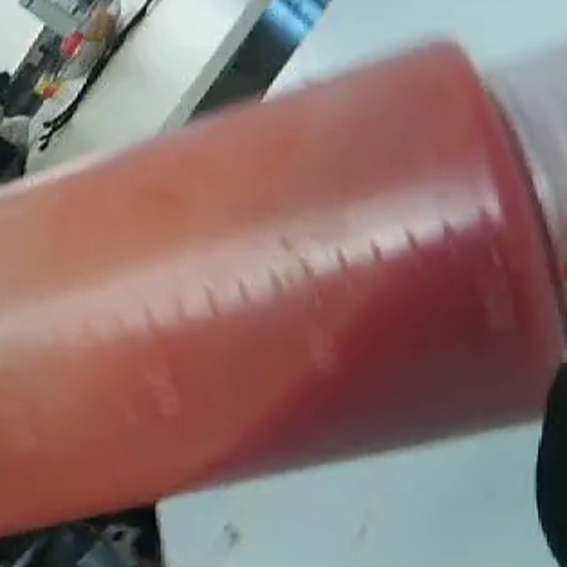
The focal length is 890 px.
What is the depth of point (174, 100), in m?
1.408
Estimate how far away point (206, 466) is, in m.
0.148
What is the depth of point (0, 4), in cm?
427.0
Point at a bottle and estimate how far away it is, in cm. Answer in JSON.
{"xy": [360, 262], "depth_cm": 13.5}
